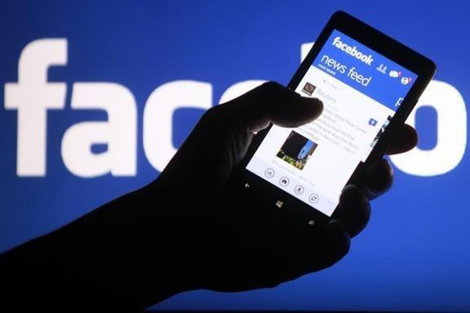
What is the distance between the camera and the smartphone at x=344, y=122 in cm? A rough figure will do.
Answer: About 53 cm.
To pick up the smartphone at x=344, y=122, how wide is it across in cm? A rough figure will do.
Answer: About 7 cm.
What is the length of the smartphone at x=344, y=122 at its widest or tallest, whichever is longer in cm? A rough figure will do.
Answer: About 12 cm.
